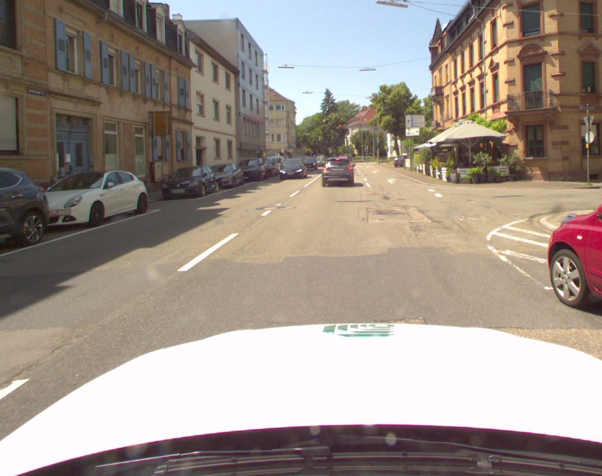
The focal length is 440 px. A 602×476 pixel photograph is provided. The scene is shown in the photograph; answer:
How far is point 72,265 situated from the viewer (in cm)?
753

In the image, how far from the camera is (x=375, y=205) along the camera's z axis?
1410 cm

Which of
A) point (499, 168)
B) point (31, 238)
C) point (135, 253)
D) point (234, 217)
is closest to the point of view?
point (135, 253)

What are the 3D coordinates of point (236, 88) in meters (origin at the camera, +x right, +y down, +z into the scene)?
(-5.99, -14.02, 41.13)

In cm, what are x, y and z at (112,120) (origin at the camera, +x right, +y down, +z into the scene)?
(-838, -529, 2042)

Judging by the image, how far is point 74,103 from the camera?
57.0 feet

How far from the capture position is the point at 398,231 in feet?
29.9

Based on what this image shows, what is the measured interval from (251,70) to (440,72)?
20.3 metres

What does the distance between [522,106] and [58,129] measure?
2226 centimetres

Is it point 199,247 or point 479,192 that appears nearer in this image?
point 199,247

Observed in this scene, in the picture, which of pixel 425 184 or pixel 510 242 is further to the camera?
pixel 425 184

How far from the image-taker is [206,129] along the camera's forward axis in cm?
3291

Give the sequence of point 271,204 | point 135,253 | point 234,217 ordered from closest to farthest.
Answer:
point 135,253, point 234,217, point 271,204

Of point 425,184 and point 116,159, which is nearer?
point 116,159

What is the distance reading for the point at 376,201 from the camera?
50.4ft

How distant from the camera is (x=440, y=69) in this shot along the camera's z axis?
4200 cm

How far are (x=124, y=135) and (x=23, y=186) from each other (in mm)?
12658

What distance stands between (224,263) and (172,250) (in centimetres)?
163

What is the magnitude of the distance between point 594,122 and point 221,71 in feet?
92.6

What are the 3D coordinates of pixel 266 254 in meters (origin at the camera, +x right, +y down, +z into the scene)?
(-0.51, 0.23, 7.39)

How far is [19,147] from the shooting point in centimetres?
1500

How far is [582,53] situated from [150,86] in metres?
23.7

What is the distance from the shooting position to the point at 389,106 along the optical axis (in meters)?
62.2
